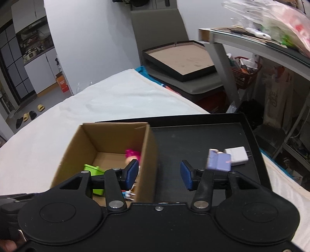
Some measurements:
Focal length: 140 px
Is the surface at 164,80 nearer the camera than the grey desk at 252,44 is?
No.
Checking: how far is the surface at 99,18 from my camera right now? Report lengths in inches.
40.8 inches.
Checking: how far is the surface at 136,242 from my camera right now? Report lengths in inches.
1.4 inches.
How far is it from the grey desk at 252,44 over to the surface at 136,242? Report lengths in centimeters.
32.9 centimeters.
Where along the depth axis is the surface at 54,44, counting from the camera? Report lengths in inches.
36.8 inches.
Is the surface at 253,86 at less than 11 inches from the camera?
No.
